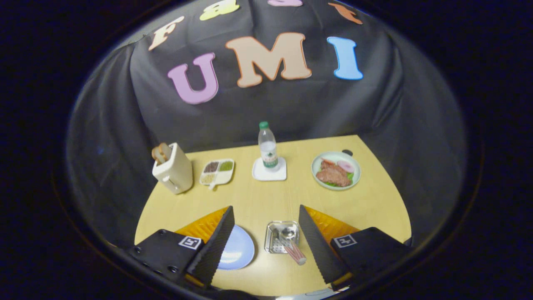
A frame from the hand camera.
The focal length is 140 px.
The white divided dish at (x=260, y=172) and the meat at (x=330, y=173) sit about 0.281 m from each other.
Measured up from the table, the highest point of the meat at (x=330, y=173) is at 0.038 m.
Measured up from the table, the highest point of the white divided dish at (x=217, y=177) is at 0.026 m.
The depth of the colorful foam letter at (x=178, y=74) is 0.477 m.
